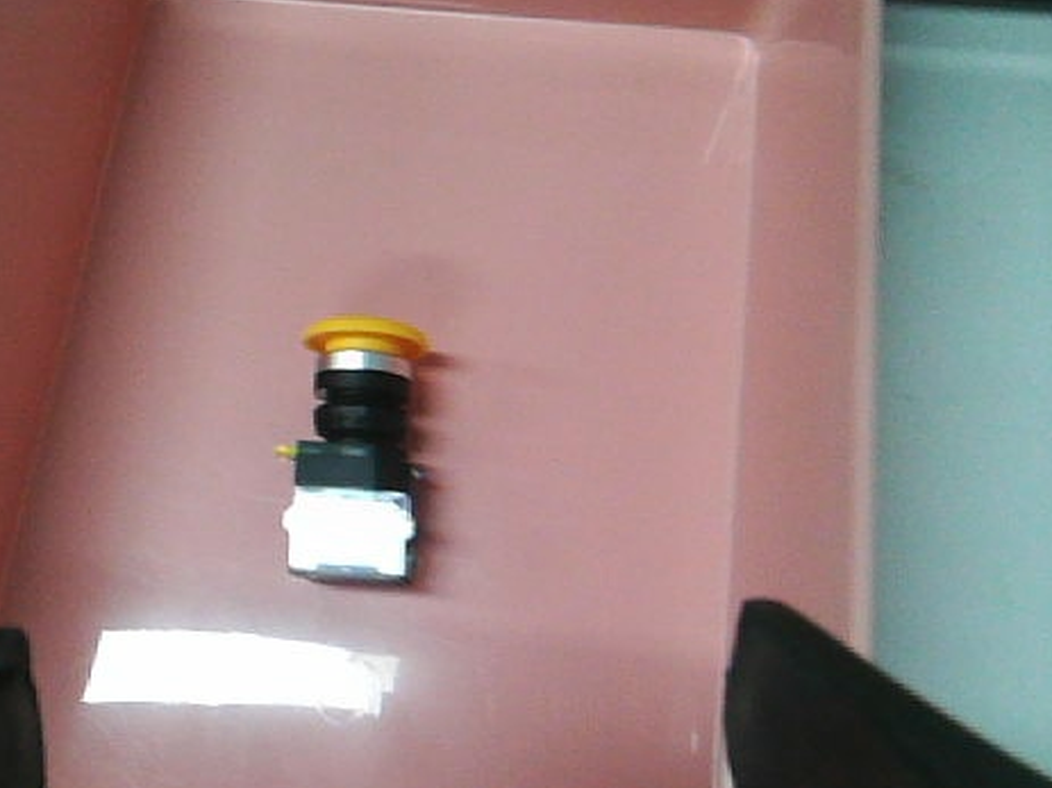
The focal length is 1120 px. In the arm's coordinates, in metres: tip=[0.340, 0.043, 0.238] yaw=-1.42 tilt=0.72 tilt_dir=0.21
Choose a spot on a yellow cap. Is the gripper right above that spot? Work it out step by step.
Yellow cap: at (339, 332)
Where the gripper would land: (445, 775)
Offset right in the image ≈ -0.025 m
Offset up in the image ≈ 0.123 m
Image right, in the arm's axes = (cos(yaw), sin(yaw)) = (cos(-1.42), sin(-1.42)) = (0.150, -0.989)
Image up, in the arm's axes = (-sin(yaw), cos(yaw)) = (0.989, 0.150)
Move = offset right × image right + offset up × image up = -0.025 × (0.150, -0.989) + 0.123 × (0.989, 0.150) = (0.118, 0.043) m
Target = tip + move = (0.340, 0.043) + (0.118, 0.043) = (0.458, 0.086) m
Length of the move = √(0.118² + 0.043²) = 0.126 m
Lined up (within 0.02 m)? 0.126 ≥ 0.02, so no
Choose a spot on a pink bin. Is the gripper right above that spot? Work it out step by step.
Pink bin: at (550, 126)
Where the gripper would land: (445, 775)
Offset right in the image ≈ 0.045 m
Offset up in the image ≈ 0.209 m
Image right, in the arm's axes = (cos(yaw), sin(yaw)) = (cos(-1.42), sin(-1.42)) = (0.150, -0.989)
Image up, in the arm's axes = (-sin(yaw), cos(yaw)) = (0.989, 0.150)
Move = offset right × image right + offset up × image up = 0.045 × (0.150, -0.989) + 0.209 × (0.989, 0.150) = (0.213, -0.013) m
Target = tip + move = (0.340, 0.043) + (0.213, -0.013) = (0.553, 0.030) m
Length of the move = √(0.213² + (-0.013)²) = 0.213 m
Lined up (within 0.02 m)? 0.213 ≥ 0.02, so no
